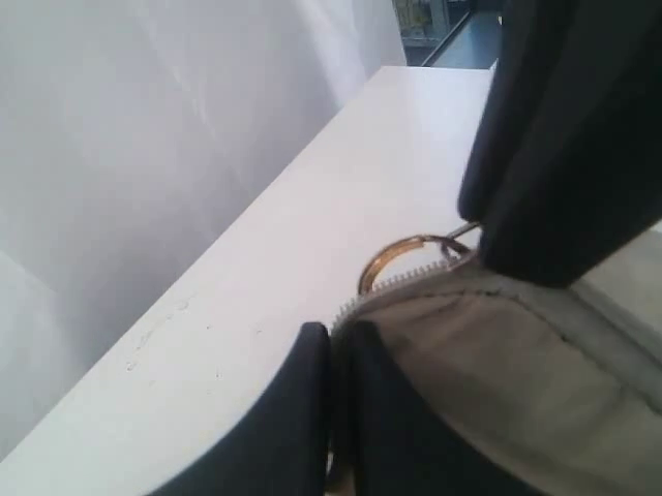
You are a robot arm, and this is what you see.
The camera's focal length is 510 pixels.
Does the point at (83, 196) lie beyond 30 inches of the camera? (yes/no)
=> No
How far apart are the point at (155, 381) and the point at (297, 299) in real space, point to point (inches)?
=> About 5.7 inches
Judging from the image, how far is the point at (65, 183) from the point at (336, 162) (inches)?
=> About 11.5 inches
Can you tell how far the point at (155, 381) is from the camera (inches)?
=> About 18.0 inches
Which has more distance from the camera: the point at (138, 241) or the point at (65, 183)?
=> The point at (138, 241)
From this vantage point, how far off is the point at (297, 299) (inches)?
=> About 18.4 inches
